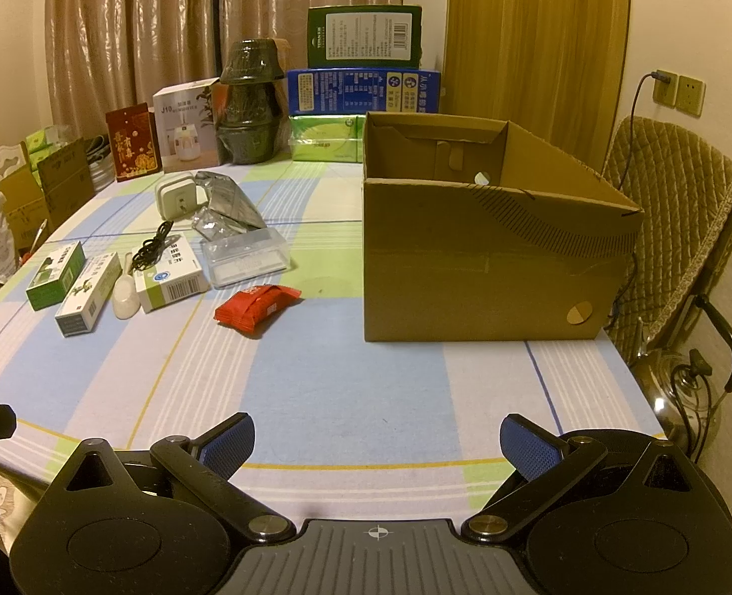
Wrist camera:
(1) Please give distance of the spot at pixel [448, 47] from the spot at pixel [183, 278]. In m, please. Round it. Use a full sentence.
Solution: The real-world distance between the spot at pixel [448, 47] and the spot at pixel [183, 278] is approximately 0.75 metres.
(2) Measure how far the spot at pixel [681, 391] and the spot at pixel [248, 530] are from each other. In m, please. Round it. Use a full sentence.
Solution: The spot at pixel [681, 391] and the spot at pixel [248, 530] sit about 0.63 metres from each other.
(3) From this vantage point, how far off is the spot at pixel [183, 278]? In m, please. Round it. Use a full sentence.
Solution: The camera sees the spot at pixel [183, 278] at a depth of 0.33 metres.
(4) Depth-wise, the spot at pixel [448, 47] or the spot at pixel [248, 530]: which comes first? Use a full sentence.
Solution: In the comparison between the spot at pixel [448, 47] and the spot at pixel [248, 530], the closer to the camera is the spot at pixel [248, 530].
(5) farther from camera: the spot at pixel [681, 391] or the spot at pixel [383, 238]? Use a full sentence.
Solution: For the spot at pixel [681, 391] versus the spot at pixel [383, 238], the deeper object is the spot at pixel [681, 391].
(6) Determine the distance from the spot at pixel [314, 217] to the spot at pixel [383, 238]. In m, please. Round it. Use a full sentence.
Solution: A straight line from the spot at pixel [314, 217] to the spot at pixel [383, 238] would be 0.26 metres long.
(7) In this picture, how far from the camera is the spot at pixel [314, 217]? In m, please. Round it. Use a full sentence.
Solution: The z-distance from the camera to the spot at pixel [314, 217] is 0.48 metres.
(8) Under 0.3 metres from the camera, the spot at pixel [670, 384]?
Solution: No
